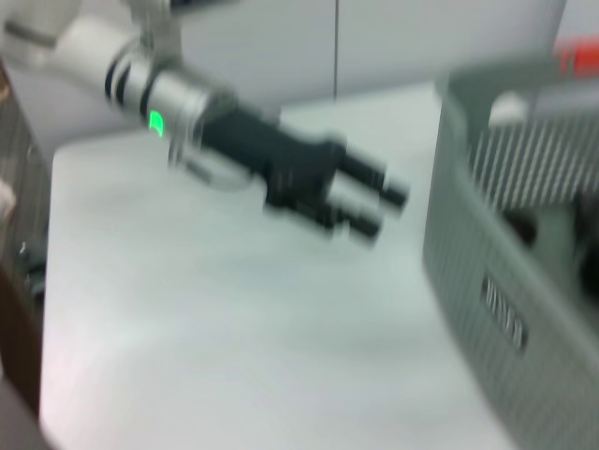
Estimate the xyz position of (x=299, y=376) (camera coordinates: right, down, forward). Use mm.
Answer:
(-5, 119, 451)

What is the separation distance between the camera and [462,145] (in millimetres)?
381

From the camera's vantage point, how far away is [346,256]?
0.539 m

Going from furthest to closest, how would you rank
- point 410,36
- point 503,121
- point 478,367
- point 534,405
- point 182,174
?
point 410,36
point 182,174
point 503,121
point 478,367
point 534,405

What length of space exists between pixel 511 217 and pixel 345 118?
25.3 cm

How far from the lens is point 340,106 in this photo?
729mm

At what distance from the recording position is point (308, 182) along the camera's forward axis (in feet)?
1.296

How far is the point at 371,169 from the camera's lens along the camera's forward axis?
1.410 feet

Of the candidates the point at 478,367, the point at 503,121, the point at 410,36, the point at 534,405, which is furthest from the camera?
the point at 410,36

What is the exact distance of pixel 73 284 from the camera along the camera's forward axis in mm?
527

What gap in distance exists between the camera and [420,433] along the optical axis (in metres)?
0.414

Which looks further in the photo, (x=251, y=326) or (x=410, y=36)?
(x=410, y=36)

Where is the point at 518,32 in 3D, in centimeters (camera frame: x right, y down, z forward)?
(29.4, -26.7, 78.8)

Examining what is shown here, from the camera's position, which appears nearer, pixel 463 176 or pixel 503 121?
pixel 463 176

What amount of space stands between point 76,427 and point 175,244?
0.625ft

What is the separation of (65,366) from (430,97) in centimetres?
52.9

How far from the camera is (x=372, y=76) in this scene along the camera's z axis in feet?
2.573

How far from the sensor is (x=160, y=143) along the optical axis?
0.679 m

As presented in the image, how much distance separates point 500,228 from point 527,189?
239 mm

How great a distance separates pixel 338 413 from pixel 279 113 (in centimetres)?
41.2

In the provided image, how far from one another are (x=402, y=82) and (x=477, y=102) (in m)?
0.319

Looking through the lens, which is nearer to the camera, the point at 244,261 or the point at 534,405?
the point at 534,405

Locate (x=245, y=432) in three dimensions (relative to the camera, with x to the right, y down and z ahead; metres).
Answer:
(-0.044, 0.152, 0.420)
